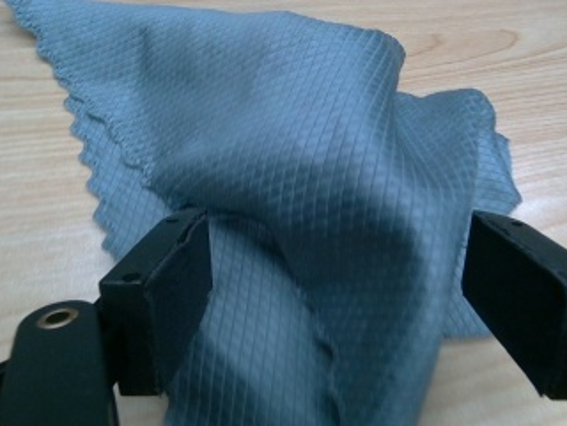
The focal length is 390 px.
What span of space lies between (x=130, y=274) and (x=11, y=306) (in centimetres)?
7.0

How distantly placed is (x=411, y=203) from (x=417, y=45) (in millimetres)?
128

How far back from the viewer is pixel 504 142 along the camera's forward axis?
149 mm

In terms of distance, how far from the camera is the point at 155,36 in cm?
14.6

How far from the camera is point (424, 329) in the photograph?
81 millimetres

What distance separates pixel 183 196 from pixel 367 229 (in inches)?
2.24

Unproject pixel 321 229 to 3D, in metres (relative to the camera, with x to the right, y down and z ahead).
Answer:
(0.009, 0.004, 0.095)

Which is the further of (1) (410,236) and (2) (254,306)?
(2) (254,306)

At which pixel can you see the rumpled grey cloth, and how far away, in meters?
(296, 178), 0.095 meters

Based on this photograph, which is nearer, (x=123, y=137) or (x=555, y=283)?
(x=555, y=283)

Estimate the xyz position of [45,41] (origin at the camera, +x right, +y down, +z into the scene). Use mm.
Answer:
(-98, -70, 161)

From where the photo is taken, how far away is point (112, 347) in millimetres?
65

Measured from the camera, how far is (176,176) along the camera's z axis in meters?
0.12

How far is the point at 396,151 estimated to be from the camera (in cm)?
9.3

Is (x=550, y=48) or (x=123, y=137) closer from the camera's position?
(x=123, y=137)

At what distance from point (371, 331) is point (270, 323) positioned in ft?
0.09

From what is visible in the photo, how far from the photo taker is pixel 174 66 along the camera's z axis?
13.9cm

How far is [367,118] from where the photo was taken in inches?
3.71
